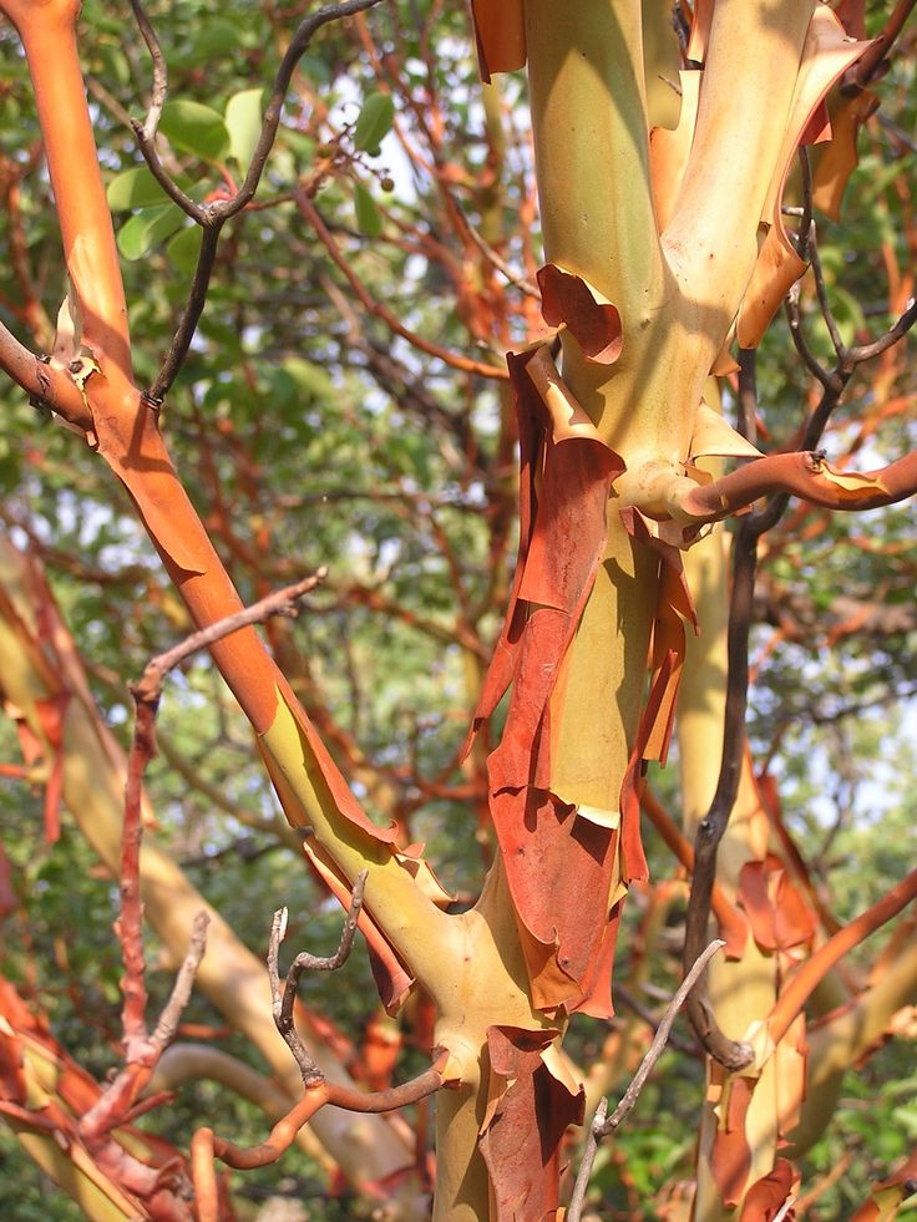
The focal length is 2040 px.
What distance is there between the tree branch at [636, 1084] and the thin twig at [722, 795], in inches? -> About 12.2 in.
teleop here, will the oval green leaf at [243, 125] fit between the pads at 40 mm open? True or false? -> True.
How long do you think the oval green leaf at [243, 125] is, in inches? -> Around 2.4 in long.
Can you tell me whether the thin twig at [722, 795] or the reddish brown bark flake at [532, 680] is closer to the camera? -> The reddish brown bark flake sits closer.
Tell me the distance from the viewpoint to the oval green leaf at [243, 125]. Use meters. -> Depth: 1.547 m.
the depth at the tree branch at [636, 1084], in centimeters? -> The camera is 103.7 cm from the tree branch at [636, 1084].
